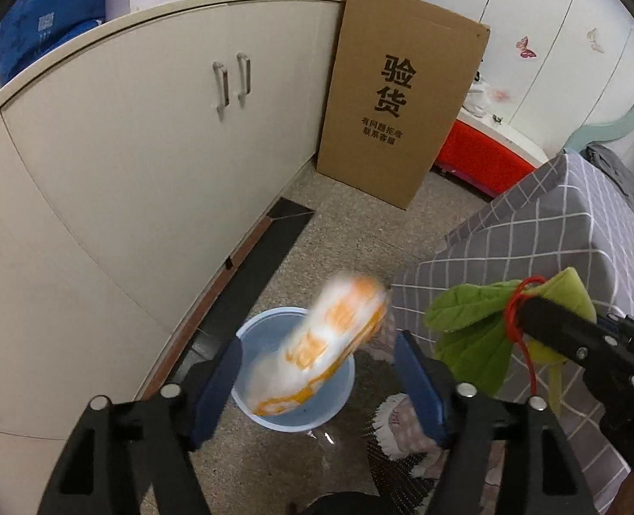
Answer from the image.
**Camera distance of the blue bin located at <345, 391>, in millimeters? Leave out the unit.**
457

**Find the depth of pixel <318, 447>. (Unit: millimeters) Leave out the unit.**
591

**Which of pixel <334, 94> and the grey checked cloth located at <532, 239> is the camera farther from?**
pixel <334, 94>

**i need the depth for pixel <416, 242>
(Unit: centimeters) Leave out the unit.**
100.7

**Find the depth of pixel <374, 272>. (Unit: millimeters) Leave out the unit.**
909

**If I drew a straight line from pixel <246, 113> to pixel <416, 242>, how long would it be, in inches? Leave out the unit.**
30.7

